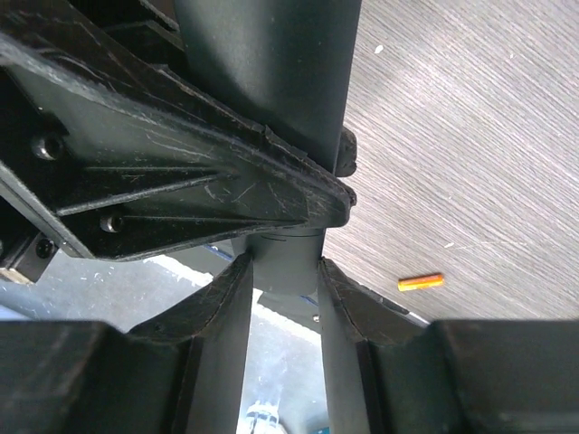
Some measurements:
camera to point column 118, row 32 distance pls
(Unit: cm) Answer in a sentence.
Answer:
Looking through the camera, point column 118, row 32 is about 8.7 centimeters away.
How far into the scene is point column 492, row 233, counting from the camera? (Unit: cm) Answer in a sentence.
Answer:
From the lens, point column 492, row 233 is about 30.7 centimeters away.
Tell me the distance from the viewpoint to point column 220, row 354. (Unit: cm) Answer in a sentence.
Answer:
Point column 220, row 354 has a depth from the camera of 7.6 centimeters.
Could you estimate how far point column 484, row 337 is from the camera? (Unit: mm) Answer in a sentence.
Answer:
In this image, the depth of point column 484, row 337 is roughly 33 millimeters.
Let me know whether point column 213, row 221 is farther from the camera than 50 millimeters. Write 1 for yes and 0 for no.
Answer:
1
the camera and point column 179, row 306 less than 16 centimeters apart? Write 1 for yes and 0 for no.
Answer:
1
